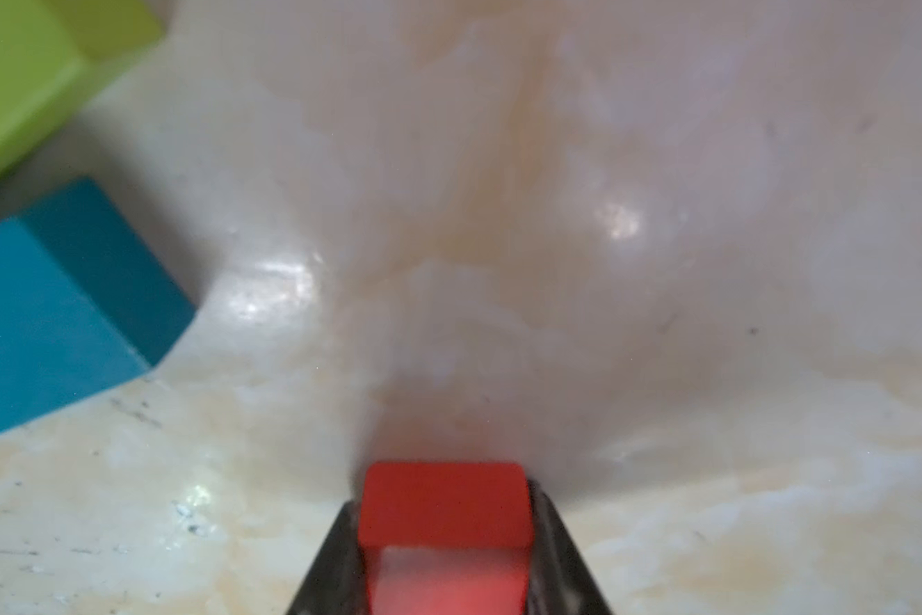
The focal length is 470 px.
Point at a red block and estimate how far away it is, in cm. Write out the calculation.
Pixel: (443, 515)
Endpoints: (363, 551), (529, 552)
Apparent size = sqrt((529 - 363)^2 + (552 - 551)^2) = 166 px
Real size: about 2.9 cm
Depth = focal length * real size / apparent size = 470 * 2.9 / 166 = 8.2 cm
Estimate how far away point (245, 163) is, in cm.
6.3
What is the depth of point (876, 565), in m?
0.10
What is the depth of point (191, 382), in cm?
8.2
